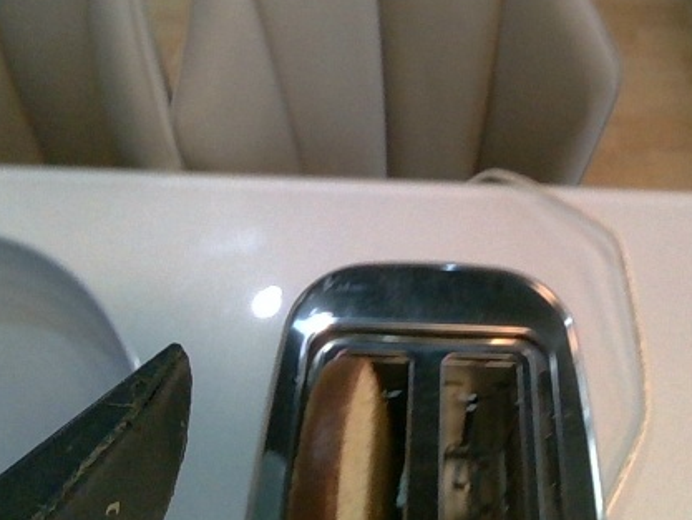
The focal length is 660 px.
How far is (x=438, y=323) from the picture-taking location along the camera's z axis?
335 mm

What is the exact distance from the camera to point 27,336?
27.8 cm

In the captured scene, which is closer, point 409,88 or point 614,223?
point 614,223

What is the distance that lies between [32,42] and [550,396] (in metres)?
0.681

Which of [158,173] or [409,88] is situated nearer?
[158,173]

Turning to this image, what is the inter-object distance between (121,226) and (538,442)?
1.542 feet

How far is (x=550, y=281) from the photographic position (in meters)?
0.561

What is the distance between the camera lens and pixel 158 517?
0.094 meters

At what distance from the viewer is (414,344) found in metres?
0.333

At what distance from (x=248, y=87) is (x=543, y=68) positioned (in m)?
0.334

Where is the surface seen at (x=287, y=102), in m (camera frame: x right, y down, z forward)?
(-0.066, -0.184, 0.768)

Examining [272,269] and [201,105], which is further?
[201,105]

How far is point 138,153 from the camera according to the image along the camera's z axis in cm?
70.5

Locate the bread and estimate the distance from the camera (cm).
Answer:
[342,485], 26.3 cm

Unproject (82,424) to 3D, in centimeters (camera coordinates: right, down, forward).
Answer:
(-3.1, 2.0, 8.3)

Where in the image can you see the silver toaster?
[432, 451]

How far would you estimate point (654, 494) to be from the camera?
45.9 cm

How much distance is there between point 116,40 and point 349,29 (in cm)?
24.7

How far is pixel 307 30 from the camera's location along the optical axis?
2.393ft

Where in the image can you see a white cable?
[633,304]
